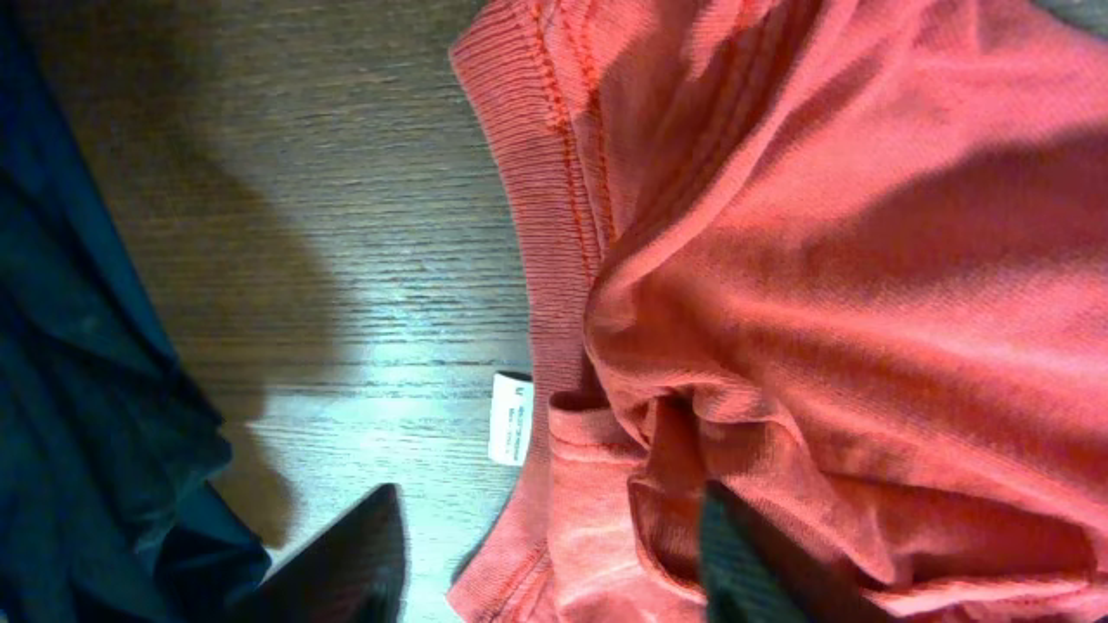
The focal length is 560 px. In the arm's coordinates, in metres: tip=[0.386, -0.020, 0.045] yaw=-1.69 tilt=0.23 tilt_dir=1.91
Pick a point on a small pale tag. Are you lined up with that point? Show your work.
Small pale tag: pixel (513, 391)
Where the gripper would land: (594, 349)
Gap right in the image ≈ -0.022 m
Gap up in the image ≈ -0.021 m
Image right, in the arm's axes = (cos(yaw), sin(yaw)) = (cos(-1.69), sin(-1.69)) = (-0.119, -0.993)
Image up, in the arm's axes = (-sin(yaw), cos(yaw)) = (0.993, -0.119)
Move = gap right · image right + gap up · image up = -0.022 · (-0.119, -0.993) + (-0.021) · (0.993, -0.119) = (-0.018, 0.024) m
Goal = tip + move = (0.386, -0.020) + (-0.018, 0.024) = (0.368, 0.004) m
Length of the move = √((-0.018)² + 0.024²) = 0.030 m
Lined up (within 0.02 m)? 0.030 ≥ 0.02, so no
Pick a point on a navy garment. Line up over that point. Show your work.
Navy garment: pixel (128, 547)
Where the gripper would land: (594, 349)
Gap right in the image ≈ -0.114 m
Gap up in the image ≈ -0.051 m
Image right, in the arm's axes = (cos(yaw), sin(yaw)) = (cos(-1.69), sin(-1.69)) = (-0.119, -0.993)
Image up, in the arm's axes = (-sin(yaw), cos(yaw)) = (0.993, -0.119)
Move = gap right · image right + gap up · image up = -0.114 · (-0.119, -0.993) + (-0.051) · (0.993, -0.119) = (-0.037, 0.119) m
Goal = tip + move = (0.386, -0.020) + (-0.037, 0.119) = (0.349, 0.099) m
Length of the move = √((-0.037)² + 0.119²) = 0.125 m
Already lined up (within 0.02 m)? 0.125 ≥ 0.02, so no
